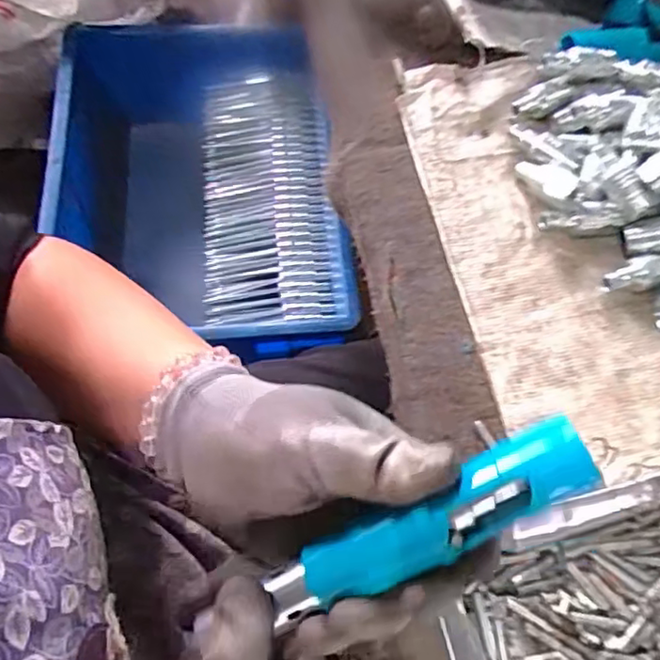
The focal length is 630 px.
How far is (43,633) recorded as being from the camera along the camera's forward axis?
0.797 ft

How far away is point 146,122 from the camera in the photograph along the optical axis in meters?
0.777

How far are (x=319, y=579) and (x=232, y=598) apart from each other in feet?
0.117

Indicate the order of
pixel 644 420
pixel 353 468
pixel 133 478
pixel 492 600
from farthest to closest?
1. pixel 133 478
2. pixel 644 420
3. pixel 492 600
4. pixel 353 468

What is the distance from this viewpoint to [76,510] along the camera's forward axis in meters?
0.283

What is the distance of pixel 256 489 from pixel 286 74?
583 mm

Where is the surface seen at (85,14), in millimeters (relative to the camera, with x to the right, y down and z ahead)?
(-260, -335, 668)

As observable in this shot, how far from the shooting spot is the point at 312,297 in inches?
25.28

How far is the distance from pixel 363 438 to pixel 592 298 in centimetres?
22.3

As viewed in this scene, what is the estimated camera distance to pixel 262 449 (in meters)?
0.248

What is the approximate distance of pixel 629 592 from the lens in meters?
0.312

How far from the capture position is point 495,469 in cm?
24.1

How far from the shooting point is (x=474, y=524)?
0.801 ft

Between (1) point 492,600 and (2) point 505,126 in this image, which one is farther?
(2) point 505,126

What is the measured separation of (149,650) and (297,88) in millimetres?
588

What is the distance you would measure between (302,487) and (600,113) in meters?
0.335

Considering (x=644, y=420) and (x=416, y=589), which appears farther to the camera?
(x=644, y=420)

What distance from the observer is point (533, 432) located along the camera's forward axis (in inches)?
9.47

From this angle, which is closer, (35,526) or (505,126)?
(35,526)

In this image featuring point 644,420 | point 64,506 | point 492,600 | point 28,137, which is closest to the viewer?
point 64,506

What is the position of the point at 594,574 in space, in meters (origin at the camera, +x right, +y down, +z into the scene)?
(0.132, 0.122, 0.314)

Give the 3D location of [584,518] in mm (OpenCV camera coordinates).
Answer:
(127, 94, 315)

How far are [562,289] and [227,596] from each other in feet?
0.906
